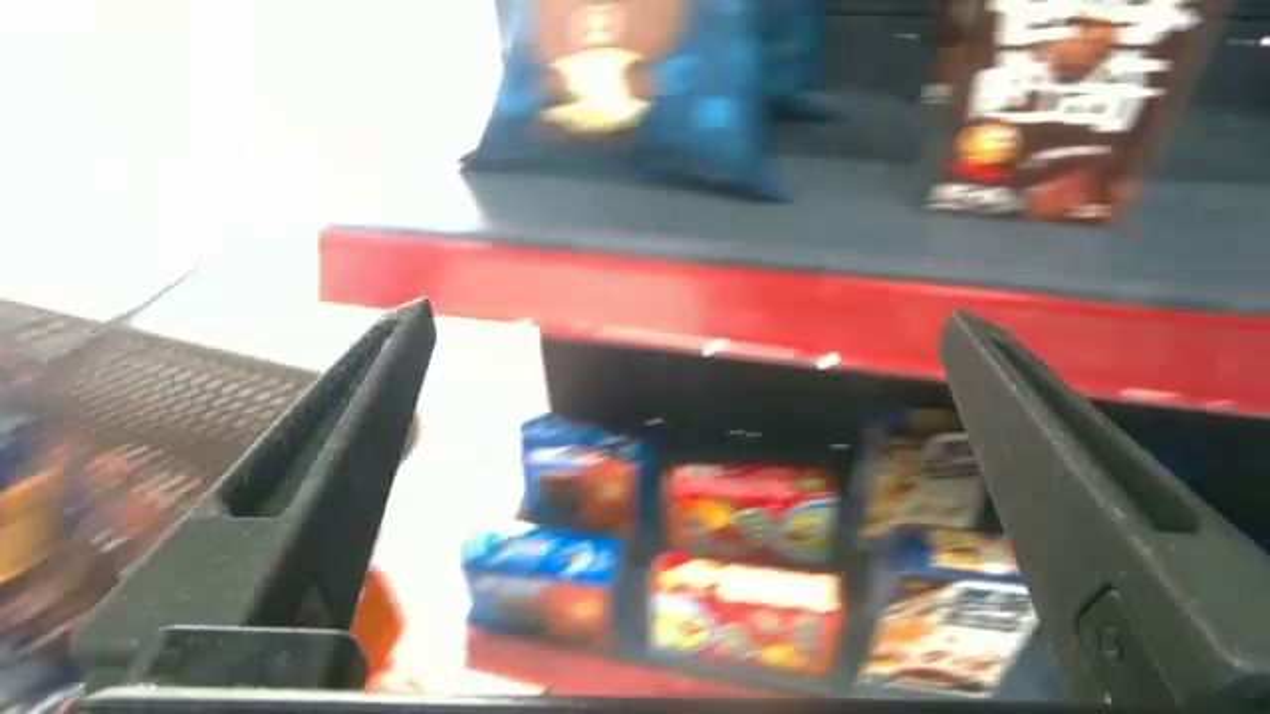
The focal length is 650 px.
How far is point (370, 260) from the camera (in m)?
0.331
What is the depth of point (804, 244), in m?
0.311
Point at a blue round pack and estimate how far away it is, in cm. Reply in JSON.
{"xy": [632, 92], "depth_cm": 32.5}
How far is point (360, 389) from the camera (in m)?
0.098
